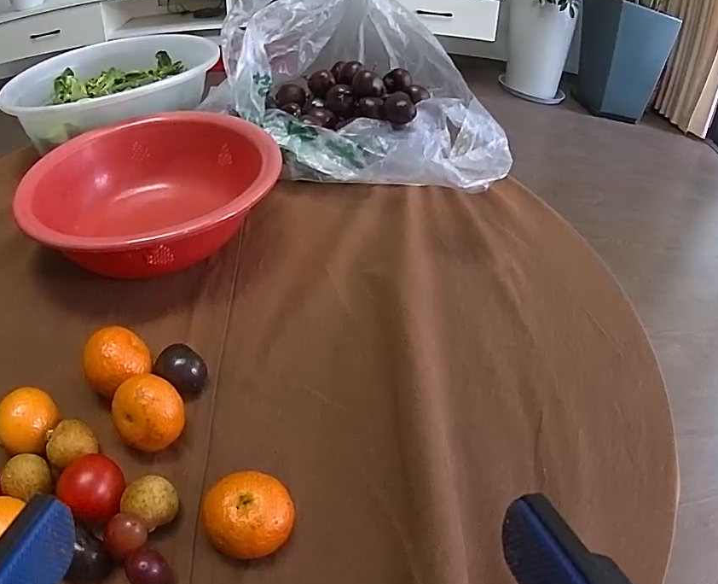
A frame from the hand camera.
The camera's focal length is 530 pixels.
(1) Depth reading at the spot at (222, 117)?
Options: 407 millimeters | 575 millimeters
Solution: 407 millimeters
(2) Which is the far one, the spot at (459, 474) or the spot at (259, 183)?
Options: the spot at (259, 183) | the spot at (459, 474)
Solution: the spot at (259, 183)
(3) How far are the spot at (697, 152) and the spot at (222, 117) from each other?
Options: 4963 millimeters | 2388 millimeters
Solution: 2388 millimeters
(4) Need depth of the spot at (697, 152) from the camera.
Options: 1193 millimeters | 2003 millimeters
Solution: 2003 millimeters
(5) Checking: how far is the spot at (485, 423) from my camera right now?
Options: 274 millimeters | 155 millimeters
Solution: 274 millimeters
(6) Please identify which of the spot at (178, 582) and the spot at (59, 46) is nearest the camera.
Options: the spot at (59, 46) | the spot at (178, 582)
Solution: the spot at (178, 582)
